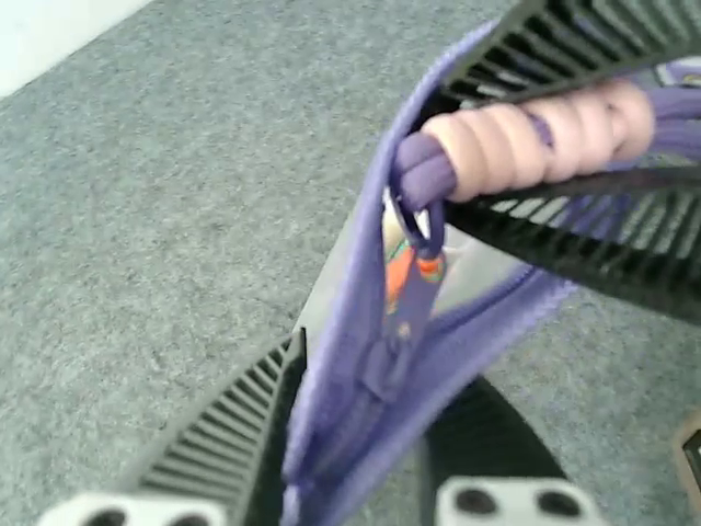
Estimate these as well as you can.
Compared with point (505, 358), is point (218, 421) farther from the camera?
Nope
Give the depth of point (658, 293) relative to the camera.
~7.6 cm
Estimate the real-world distance between point (658, 293) and point (418, 73).
~32.9 cm
